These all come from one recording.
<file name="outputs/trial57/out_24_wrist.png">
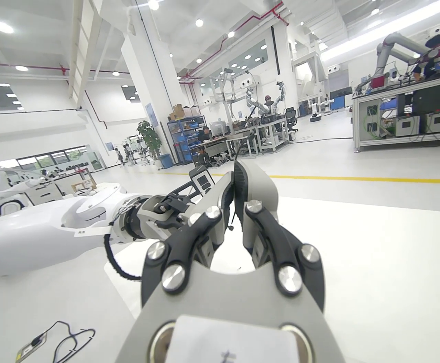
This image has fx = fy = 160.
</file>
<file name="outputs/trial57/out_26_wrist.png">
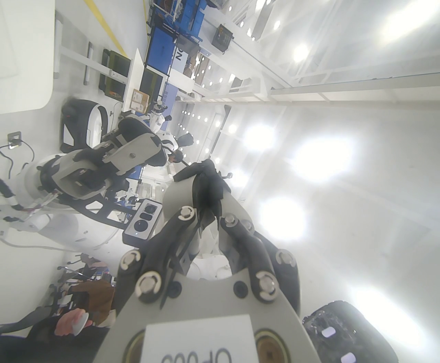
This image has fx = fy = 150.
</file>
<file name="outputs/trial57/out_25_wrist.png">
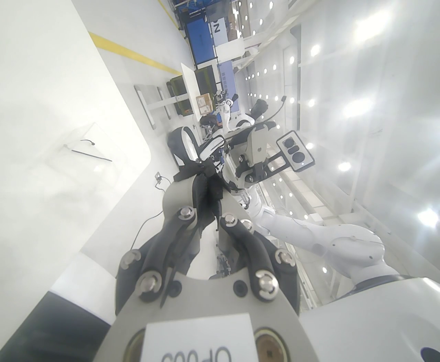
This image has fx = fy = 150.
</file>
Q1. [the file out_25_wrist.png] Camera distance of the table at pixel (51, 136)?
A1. The table at pixel (51, 136) sits about 0.25 m away.

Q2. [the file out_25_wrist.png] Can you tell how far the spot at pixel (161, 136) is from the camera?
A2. It's roughly 2.10 m from the lens.

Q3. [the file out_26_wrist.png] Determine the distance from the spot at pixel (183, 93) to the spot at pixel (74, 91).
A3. They're about 5.53 m apart.

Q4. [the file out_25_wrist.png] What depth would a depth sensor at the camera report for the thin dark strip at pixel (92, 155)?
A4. Approximately 0.31 m.

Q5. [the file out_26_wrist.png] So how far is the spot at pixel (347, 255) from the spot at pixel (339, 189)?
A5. 1.33 m or so.

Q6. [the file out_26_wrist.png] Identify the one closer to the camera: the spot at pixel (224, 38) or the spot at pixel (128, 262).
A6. The spot at pixel (128, 262), by the look of it.

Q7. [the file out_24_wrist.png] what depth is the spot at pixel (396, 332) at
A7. I'd estimate 0.23 m.

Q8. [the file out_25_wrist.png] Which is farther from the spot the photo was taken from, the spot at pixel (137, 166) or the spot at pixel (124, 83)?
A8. The spot at pixel (124, 83), it's more distant.

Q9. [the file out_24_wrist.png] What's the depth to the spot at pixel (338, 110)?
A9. Maybe 5.76 m.

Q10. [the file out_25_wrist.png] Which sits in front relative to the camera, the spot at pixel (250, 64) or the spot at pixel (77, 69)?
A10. It's the spot at pixel (77, 69).

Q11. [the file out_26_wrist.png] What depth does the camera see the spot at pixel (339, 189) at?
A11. It's about 3.29 m away.

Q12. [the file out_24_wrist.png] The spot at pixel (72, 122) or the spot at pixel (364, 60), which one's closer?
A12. The spot at pixel (364, 60) is closer to the camera.

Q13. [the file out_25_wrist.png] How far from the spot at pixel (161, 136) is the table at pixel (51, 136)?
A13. Around 1.97 m, point to point.

